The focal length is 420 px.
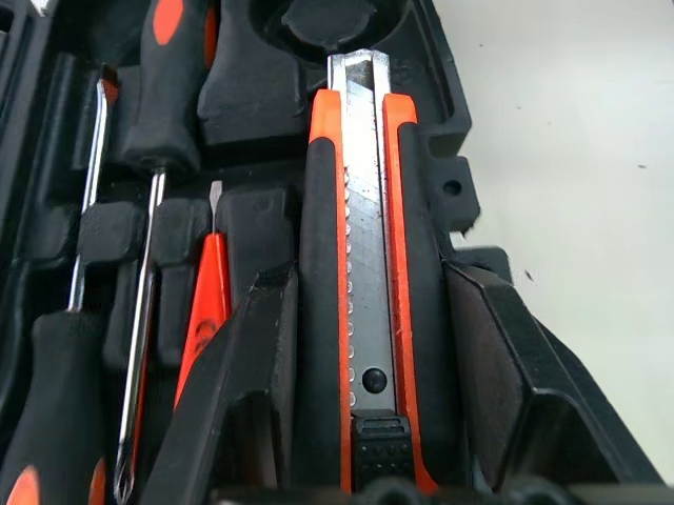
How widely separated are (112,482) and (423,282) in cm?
9.2

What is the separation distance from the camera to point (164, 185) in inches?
5.03

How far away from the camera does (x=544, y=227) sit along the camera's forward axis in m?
0.131

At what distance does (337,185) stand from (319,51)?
7.5 centimetres

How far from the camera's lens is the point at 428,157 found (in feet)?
0.373

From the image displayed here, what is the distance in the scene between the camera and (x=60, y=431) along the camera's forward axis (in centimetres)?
10.0

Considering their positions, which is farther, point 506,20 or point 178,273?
point 506,20

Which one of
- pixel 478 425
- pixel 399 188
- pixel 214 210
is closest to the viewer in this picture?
pixel 478 425

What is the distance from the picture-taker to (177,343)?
0.352 ft

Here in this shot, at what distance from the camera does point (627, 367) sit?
11.4 centimetres

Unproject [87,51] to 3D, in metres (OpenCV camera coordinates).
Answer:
(-0.095, -0.079, 0.158)

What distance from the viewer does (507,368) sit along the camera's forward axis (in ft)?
0.203

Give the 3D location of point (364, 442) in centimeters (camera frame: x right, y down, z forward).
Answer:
(0.5, 3.4, 7.4)

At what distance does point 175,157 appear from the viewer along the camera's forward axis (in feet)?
0.421

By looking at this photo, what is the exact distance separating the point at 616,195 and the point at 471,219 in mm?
63

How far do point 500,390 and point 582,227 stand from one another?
9.0cm

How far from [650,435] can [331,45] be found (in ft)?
0.499

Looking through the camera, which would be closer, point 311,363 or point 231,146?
point 311,363

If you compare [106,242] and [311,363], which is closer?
[311,363]

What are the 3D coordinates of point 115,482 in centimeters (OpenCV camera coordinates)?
(-5.4, 5.6, 10.2)

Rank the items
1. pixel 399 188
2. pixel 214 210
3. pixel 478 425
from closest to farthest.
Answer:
pixel 478 425 < pixel 399 188 < pixel 214 210

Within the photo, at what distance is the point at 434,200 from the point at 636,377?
75 mm

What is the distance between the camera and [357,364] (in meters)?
0.084
